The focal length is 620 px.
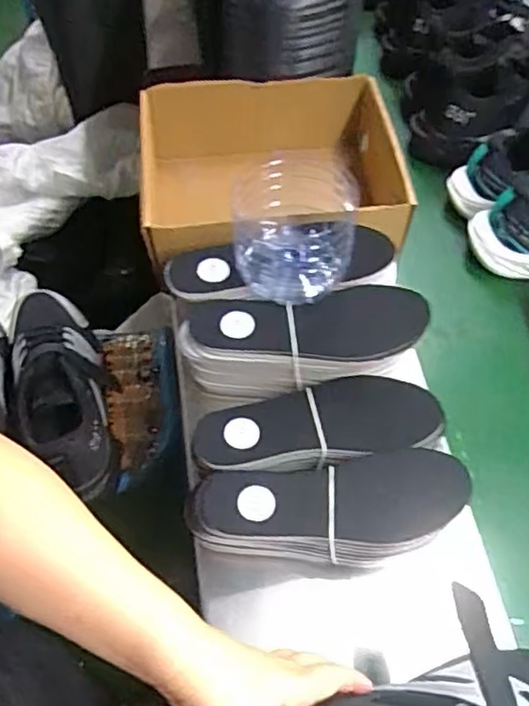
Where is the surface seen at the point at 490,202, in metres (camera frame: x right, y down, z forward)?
(0.268, -0.178, 0.716)

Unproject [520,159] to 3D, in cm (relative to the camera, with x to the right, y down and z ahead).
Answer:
(29.4, -22.2, 69.3)

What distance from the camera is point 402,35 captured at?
87.0cm

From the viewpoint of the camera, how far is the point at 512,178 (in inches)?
27.08

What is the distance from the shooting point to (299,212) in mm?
593

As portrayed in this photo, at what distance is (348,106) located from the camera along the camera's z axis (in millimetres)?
728

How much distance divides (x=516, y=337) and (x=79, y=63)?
1.081 m

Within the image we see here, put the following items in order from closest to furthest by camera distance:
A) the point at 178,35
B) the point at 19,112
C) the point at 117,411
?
the point at 117,411
the point at 178,35
the point at 19,112

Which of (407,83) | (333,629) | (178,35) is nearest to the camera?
(333,629)

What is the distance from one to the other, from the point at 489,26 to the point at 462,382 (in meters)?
0.524

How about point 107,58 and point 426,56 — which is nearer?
point 426,56

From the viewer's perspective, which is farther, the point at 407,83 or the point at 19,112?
the point at 19,112

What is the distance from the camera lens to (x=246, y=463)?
1.684 ft

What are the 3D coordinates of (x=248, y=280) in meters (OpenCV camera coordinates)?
(-0.015, -0.067, 0.568)

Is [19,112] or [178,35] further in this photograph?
[19,112]

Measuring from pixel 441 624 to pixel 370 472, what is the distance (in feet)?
0.480

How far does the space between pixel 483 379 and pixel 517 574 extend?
0.194 metres

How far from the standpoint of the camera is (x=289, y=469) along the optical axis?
1.676 ft

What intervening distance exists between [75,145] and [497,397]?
966mm

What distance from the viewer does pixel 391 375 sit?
0.575m

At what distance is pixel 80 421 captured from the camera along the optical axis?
64.8 cm

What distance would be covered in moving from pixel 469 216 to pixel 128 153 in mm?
719

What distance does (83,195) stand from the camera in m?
1.188
